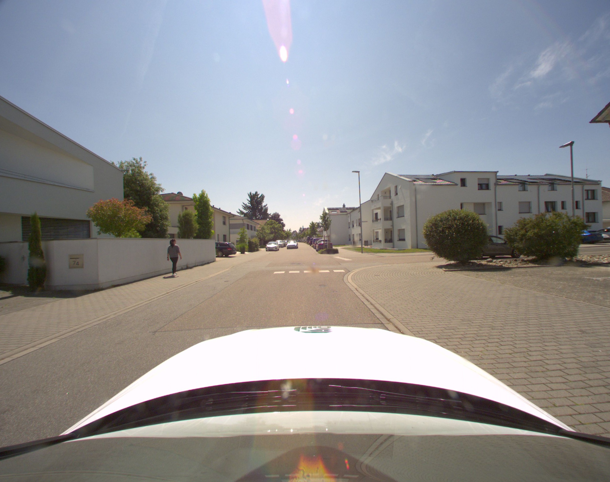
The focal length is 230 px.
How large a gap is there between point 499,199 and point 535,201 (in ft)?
16.0

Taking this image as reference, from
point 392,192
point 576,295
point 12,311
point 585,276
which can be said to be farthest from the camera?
point 392,192

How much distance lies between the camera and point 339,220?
5500cm

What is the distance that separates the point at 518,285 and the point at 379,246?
968 inches

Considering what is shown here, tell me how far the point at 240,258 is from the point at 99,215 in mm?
11433

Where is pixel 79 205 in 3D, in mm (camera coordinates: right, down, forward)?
(-11634, -1726, 11568)

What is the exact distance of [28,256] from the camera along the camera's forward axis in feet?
27.6

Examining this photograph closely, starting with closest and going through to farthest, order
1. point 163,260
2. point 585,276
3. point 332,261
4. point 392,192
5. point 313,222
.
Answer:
point 585,276
point 163,260
point 332,261
point 392,192
point 313,222

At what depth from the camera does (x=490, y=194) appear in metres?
27.2

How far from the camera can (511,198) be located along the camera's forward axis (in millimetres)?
27519

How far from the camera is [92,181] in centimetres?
1226

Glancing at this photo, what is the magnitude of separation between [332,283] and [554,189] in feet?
123

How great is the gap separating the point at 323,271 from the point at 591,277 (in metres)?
8.59

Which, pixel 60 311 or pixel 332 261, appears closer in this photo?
pixel 60 311

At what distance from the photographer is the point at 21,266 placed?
27.5 feet

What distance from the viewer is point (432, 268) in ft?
33.2

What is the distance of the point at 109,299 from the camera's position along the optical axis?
21.3 feet

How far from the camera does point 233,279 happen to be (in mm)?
9356

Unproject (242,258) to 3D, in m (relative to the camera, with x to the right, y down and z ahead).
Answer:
(-6.16, 1.72, 20.92)

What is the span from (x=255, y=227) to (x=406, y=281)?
57.1 metres

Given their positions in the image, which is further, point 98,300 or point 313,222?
point 313,222

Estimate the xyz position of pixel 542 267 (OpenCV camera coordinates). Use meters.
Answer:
(9.37, 1.09, 9.18)

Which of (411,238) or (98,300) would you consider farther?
(411,238)
